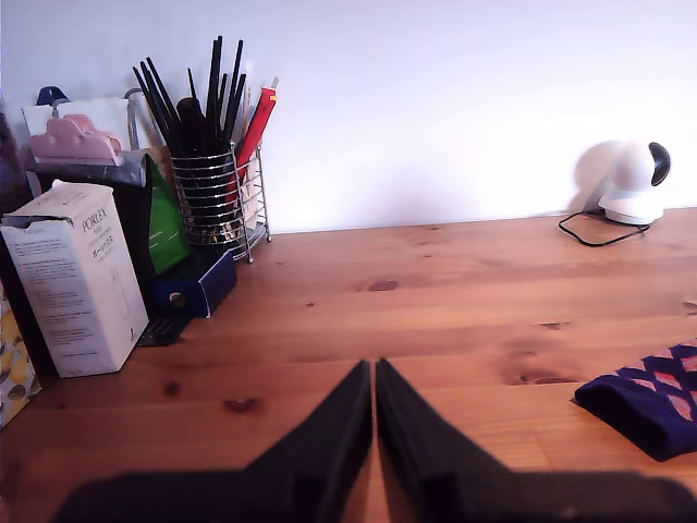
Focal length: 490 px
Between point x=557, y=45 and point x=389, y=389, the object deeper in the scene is point x=557, y=45.
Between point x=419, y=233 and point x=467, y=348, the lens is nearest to point x=467, y=348.
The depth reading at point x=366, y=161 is 29.1 in.
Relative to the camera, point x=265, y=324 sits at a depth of 21.4 in.
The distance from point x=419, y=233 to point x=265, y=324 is 11.9 in.
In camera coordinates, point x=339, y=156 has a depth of 29.0 in.
